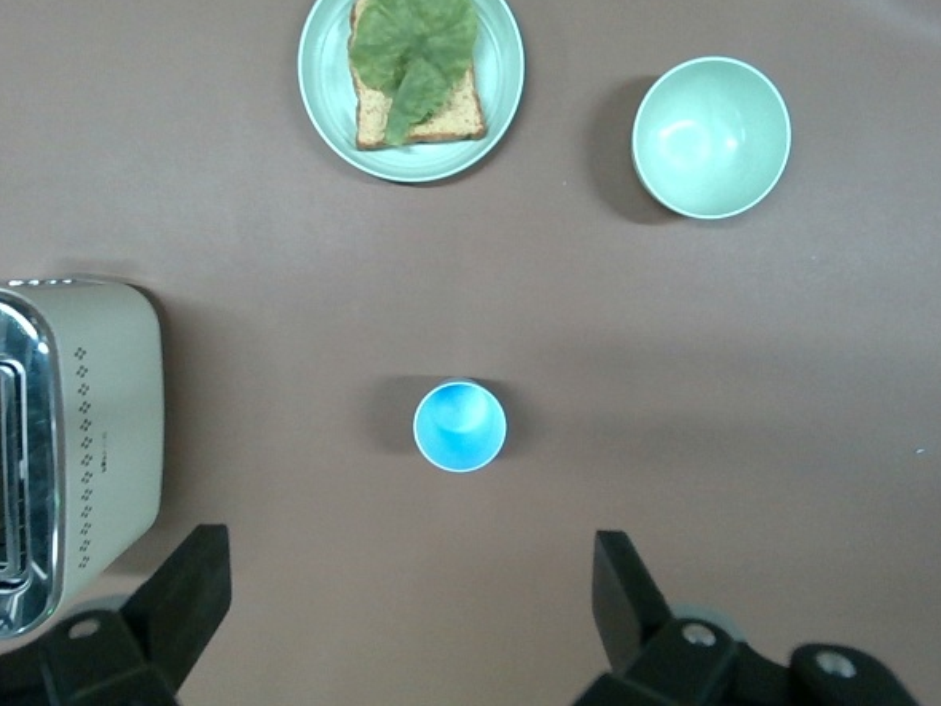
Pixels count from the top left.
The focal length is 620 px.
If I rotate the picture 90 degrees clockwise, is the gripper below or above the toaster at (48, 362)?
below
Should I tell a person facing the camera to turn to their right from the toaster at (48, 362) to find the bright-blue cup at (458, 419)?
no
